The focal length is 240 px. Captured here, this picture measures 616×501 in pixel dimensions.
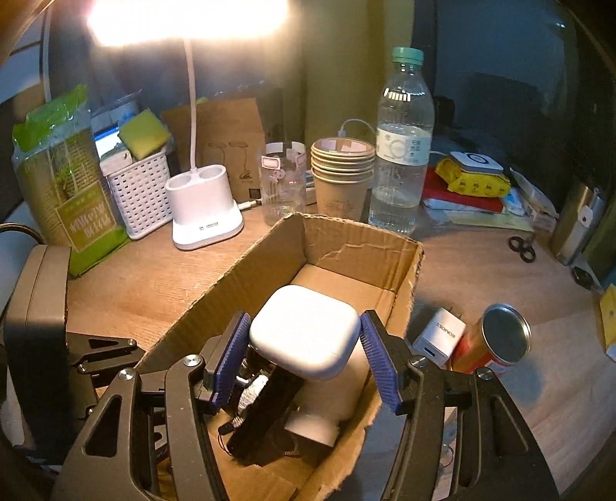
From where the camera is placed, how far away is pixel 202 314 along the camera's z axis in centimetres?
15.3

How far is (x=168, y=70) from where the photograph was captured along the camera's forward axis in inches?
11.81

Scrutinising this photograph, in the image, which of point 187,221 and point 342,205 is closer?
point 342,205

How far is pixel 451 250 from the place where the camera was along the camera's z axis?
0.907 feet

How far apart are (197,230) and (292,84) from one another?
0.959 feet

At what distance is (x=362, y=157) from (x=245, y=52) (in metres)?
0.283

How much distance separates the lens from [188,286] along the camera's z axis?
0.809 feet

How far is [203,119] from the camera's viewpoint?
0.888 feet

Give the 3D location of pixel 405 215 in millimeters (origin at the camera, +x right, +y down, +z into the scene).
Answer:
(124, -45, 271)

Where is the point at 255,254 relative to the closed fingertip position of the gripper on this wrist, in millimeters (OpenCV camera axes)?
(-41, -35, 62)

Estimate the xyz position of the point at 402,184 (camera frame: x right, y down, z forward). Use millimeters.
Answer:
(109, -75, 240)

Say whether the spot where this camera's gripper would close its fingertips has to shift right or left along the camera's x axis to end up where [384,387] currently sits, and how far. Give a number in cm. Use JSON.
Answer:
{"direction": "right", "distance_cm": 2.9}

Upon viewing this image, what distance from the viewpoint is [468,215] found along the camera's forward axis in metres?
0.327

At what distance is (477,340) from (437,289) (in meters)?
0.105

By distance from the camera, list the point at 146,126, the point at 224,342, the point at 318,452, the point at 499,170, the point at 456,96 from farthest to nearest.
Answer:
the point at 456,96
the point at 499,170
the point at 146,126
the point at 318,452
the point at 224,342

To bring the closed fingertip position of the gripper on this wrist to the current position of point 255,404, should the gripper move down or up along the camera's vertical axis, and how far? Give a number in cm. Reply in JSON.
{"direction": "down", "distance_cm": 5.4}

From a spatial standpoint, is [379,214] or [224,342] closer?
[224,342]

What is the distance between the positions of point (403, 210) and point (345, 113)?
213 mm

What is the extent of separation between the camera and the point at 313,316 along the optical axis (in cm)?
10.6

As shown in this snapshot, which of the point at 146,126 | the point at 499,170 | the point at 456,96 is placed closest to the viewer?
the point at 146,126

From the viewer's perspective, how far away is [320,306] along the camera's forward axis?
4.30 inches

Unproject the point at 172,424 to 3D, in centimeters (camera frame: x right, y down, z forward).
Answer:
(-3.6, 4.8, 4.5)

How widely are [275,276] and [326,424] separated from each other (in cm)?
14.1

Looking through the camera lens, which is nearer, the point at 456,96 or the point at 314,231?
the point at 314,231

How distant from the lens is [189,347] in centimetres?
14.6

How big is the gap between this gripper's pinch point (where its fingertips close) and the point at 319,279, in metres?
0.117

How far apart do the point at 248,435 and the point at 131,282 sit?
242mm
